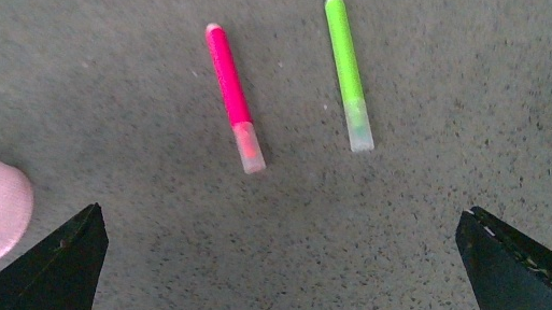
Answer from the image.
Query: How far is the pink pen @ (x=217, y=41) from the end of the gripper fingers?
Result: 26.8 centimetres
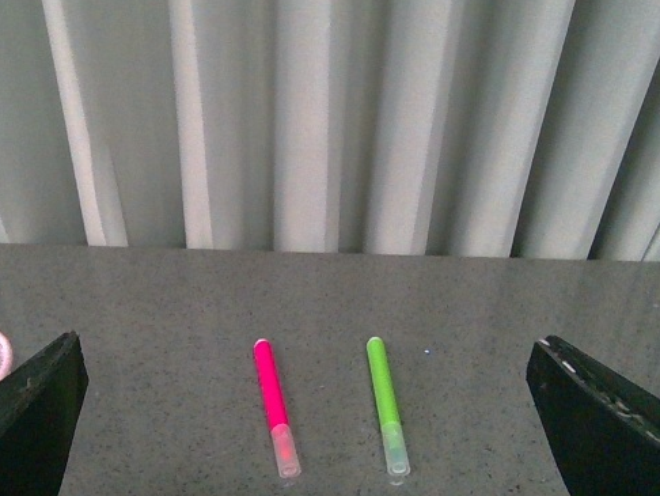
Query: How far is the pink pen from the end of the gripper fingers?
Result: 34.8 centimetres
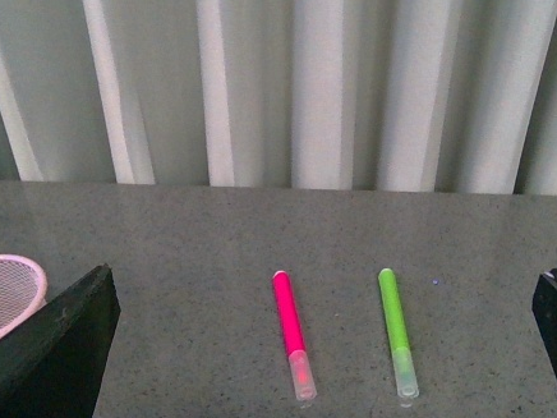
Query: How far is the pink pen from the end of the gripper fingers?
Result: 35.2 centimetres
